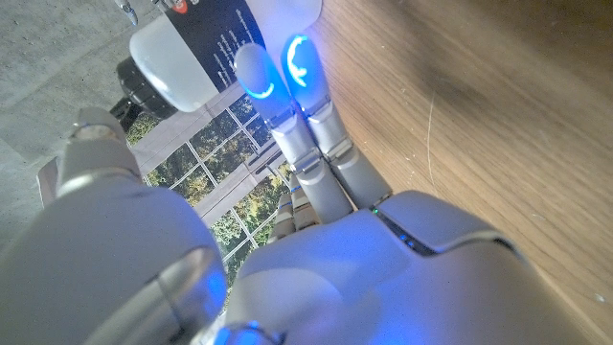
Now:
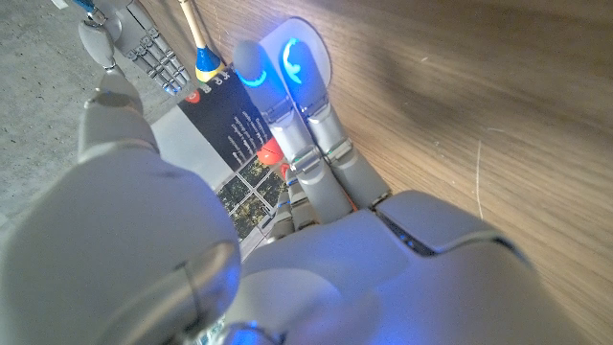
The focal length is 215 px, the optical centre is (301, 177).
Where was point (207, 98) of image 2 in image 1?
[194, 10]
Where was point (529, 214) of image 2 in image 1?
[465, 159]
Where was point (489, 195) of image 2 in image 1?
[440, 141]
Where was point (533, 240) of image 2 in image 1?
[466, 183]
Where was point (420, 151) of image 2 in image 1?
[391, 98]
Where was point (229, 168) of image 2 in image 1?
[214, 88]
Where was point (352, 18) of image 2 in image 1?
out of view
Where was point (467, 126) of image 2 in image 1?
[430, 72]
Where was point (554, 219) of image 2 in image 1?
[481, 164]
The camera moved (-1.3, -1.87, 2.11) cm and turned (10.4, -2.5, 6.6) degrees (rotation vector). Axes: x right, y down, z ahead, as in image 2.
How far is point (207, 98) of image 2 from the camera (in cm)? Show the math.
Same point in image 1: (194, 10)
Lens distortion: small, but non-square pixels can throw off triangulation
Depth ≈ 14.4 cm
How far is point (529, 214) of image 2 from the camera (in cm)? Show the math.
Same point in image 1: (465, 159)
Lens distortion: small
Without the rotation = (465, 159) rotated by (-10.4, 2.5, -6.6) degrees = (478, 178)
Parallax in x = 478 − 529 = -51 px
Pixels from centre = 478 − 301 = 177 px
Depth = (focal length × move right − pixels from centre × move ahead) / parallax = (215 × (-1.3) − 177 × 2.11) / (-51) = (-279.5 − 373.47) / (-51) = -652.97 / (-51) = 12.8 cm
